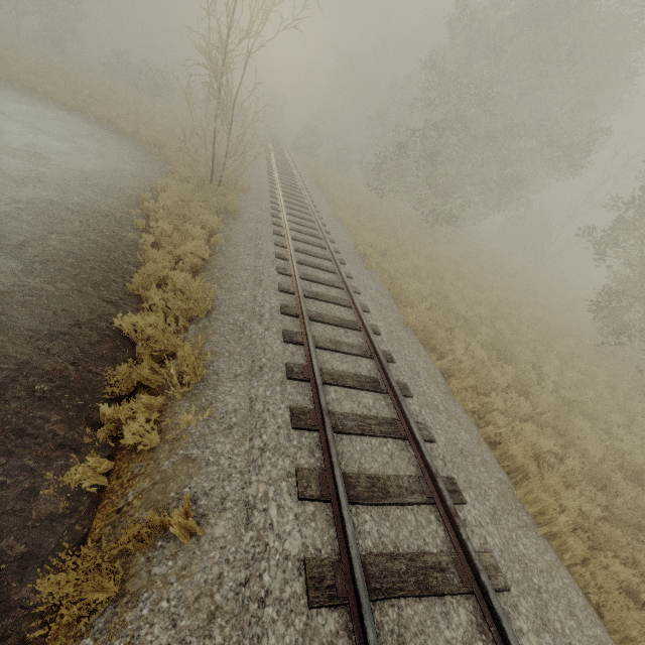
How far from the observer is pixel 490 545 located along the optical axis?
419 centimetres

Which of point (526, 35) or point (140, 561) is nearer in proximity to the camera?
point (140, 561)

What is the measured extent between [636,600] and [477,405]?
3661 millimetres

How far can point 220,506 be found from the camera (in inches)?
141

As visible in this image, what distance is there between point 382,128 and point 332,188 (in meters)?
8.80

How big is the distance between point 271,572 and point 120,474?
220cm

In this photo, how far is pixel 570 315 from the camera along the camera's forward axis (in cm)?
1775

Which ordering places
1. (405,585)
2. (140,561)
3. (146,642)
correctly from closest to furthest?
1. (146,642)
2. (140,561)
3. (405,585)

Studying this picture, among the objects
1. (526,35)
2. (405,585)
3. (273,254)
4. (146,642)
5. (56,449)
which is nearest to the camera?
(146,642)

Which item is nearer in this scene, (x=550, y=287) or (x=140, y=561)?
(x=140, y=561)

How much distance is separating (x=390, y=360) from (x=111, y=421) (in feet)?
16.6

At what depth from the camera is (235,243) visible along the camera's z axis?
31.7ft

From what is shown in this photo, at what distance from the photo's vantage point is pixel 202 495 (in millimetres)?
3604

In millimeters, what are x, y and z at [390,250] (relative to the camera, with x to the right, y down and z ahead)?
(3248, -3441, 15398)

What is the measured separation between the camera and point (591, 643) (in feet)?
12.4

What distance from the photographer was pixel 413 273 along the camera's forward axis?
14.4 meters

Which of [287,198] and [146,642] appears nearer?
[146,642]

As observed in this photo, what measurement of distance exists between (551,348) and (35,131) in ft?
75.2

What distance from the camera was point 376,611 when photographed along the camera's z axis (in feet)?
10.4

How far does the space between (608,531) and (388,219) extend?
2037 centimetres

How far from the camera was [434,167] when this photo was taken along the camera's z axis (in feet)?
62.3
